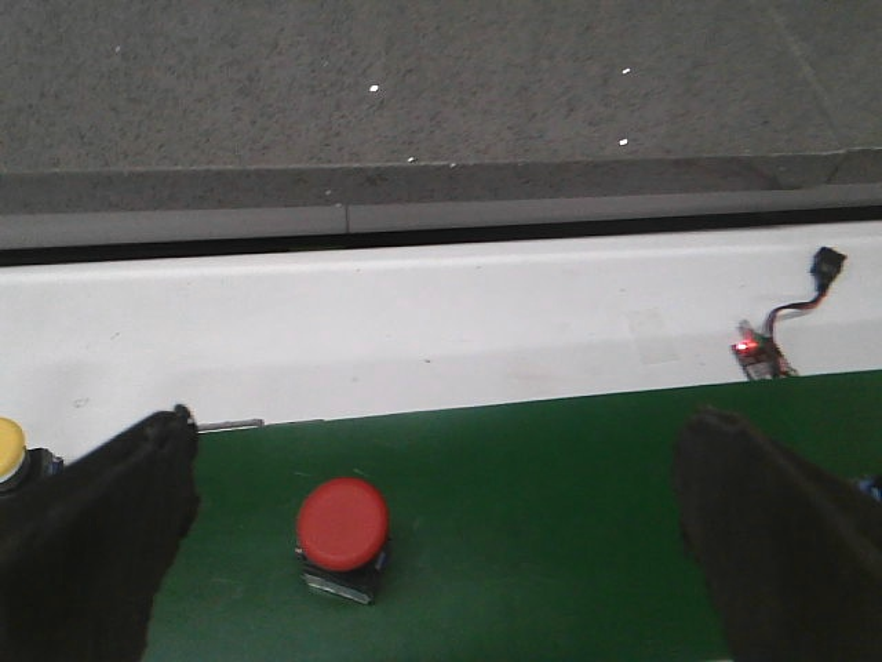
To carry the yellow button located at (10, 433) over to the green conveyor, should the arm head toward the right side of the frame?
1) yes
2) no
1
Which side of the red button located at (345, 516) is the midpoint between the red button located at (345, 516) and the green conveyor, right or left?
1) right
2) left
1
If you tore the picture into two strips with a vertical tear separating the red button located at (345, 516) from the yellow button located at (10, 433), which strip would the red button located at (345, 516) be on, the right or left strip?
1) left
2) right
2
With y measured upward from the image's bottom edge, is the y of the yellow button located at (10, 433) less than the y of the green conveyor?
1) no
2) yes
1
